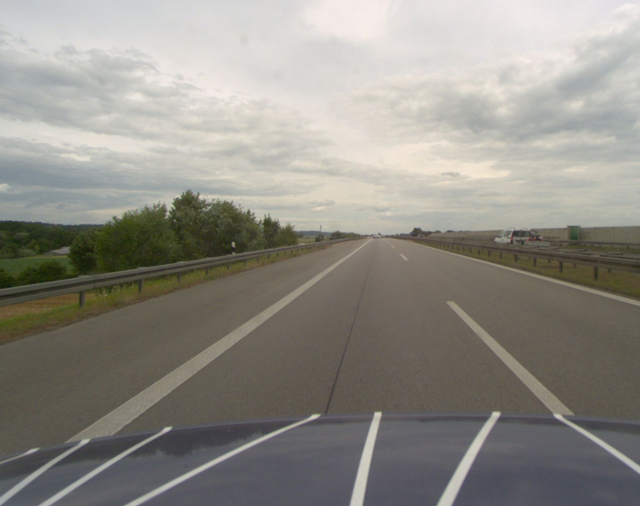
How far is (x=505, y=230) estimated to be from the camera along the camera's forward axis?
5757 centimetres

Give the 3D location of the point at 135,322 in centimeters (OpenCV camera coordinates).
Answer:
(-361, 138, 789)

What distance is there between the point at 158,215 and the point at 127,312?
15.7m

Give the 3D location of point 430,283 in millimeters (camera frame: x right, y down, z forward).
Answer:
(3545, 959, 10653)

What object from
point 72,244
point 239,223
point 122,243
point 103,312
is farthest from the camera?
point 72,244

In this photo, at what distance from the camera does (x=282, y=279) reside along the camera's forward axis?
1371 centimetres

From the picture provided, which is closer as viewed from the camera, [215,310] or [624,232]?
[215,310]

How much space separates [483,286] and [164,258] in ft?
59.1

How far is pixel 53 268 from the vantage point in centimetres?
7620

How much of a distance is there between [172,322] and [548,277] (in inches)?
420

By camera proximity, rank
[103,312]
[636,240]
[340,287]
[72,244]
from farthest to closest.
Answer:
1. [72,244]
2. [636,240]
3. [340,287]
4. [103,312]

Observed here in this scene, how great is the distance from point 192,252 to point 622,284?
23270mm

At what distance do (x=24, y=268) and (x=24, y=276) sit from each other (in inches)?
57.7

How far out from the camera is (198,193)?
28737 mm

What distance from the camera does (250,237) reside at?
24983mm

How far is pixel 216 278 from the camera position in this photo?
47.6 ft

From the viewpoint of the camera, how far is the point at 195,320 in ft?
25.4

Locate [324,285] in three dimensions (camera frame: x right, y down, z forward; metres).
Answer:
(0.26, 1.03, 11.65)

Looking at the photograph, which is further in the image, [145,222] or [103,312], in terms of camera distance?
[145,222]

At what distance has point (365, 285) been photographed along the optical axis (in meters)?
11.1

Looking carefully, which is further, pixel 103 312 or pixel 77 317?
pixel 103 312

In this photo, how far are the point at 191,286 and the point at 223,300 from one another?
2896 millimetres

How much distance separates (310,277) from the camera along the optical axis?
1410cm
